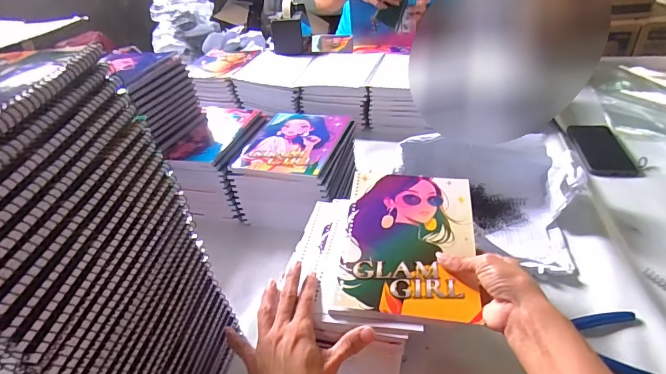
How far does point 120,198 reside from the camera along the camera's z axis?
300 mm

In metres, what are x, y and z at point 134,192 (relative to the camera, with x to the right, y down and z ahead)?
(-0.157, 0.004, 0.320)

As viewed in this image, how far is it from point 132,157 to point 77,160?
0.197 ft

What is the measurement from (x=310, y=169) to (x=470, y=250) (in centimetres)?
25.7

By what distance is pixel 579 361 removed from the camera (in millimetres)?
308

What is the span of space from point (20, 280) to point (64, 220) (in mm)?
44

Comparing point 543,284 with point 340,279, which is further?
point 543,284

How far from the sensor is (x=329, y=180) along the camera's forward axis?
614 millimetres

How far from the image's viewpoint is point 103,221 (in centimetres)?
27.9

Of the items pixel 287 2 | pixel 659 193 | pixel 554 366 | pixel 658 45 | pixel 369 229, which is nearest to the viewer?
pixel 554 366

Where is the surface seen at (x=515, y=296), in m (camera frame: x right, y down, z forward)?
(0.164, 0.099, 0.364)

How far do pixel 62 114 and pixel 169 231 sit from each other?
145 mm

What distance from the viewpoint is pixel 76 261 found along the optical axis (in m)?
0.250

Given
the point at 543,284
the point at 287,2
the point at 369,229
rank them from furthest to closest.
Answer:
the point at 287,2, the point at 543,284, the point at 369,229

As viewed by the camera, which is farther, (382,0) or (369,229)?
(382,0)

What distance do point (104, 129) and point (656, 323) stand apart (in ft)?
1.957

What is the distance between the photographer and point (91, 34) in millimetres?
1322

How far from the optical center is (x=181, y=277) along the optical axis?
0.389 metres

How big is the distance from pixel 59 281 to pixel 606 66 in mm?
1313

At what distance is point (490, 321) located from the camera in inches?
14.85

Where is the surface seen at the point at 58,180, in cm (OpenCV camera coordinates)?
(-16.4, -0.4, 24.1)

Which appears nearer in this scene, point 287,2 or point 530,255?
point 530,255

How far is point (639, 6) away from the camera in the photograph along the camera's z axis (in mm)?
1498
